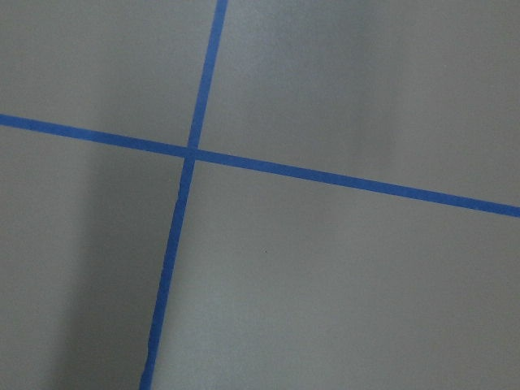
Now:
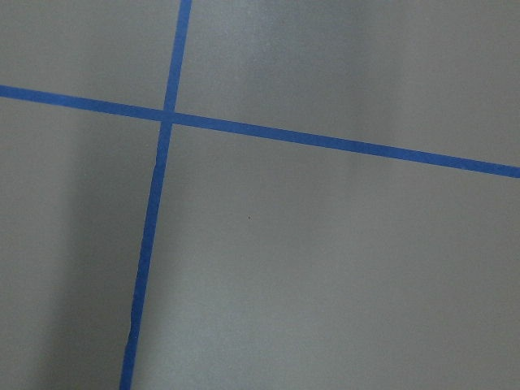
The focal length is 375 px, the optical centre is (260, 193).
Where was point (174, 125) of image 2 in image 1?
[197, 161]
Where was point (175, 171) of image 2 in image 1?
[197, 206]
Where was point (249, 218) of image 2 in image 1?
[266, 253]
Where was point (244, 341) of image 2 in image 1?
[257, 373]
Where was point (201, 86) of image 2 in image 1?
[225, 125]
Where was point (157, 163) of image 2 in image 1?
[179, 197]
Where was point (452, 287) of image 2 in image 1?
[461, 326]
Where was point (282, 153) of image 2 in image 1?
[300, 191]
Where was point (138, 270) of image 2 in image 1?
[157, 300]
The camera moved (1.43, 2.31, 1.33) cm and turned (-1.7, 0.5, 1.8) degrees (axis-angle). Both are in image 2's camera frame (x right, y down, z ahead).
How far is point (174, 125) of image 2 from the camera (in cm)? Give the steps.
Match in image 1: (197, 161)
Lens distortion: small
With the camera's turn undone = (197, 161) rotated by (1.7, -0.5, -1.8) degrees = (192, 152)
Disparity in y = 152 − 125 = 27 px
Pixels from centre = 152 − 193 = -41 px
Depth = (focal length × move down − pixels from centre × move ahead) / disparity = (375 × 2.31 − (-41) × 1.33) / 27 = (866.25 − (-54.53)) / 27 = 920.78 / 27 = 34.1 cm
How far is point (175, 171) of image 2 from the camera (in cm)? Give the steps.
Match in image 1: (197, 206)
Lens distortion: small
With the camera's turn undone = (197, 206) rotated by (1.7, -0.5, -1.8) degrees = (194, 197)
Disparity in y = 197 − 171 = 26 px
Pixels from centre = 197 − 193 = 4 px
Depth = (focal length × move down − pixels from centre × move ahead) / disparity = (375 × 2.31 − 4 × 1.33) / 26 = (866.25 − 5.32) / 26 = 860.93 / 26 = 33.1 cm
